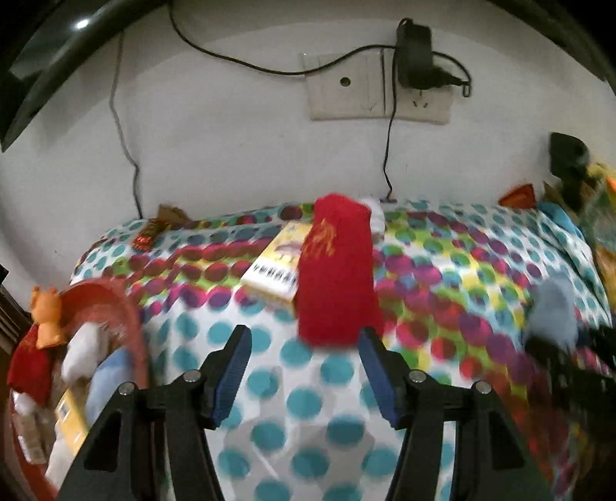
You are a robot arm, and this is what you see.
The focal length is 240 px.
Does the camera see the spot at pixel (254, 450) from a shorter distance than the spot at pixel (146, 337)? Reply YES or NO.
YES
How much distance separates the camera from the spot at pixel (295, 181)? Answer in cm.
29
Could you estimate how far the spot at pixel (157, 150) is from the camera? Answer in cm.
25
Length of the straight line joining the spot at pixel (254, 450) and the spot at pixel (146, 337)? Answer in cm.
15
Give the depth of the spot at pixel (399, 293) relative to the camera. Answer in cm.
20
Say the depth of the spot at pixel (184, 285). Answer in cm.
22
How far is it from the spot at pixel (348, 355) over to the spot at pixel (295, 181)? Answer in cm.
22
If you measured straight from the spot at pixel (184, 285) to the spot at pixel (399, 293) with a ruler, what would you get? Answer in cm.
21
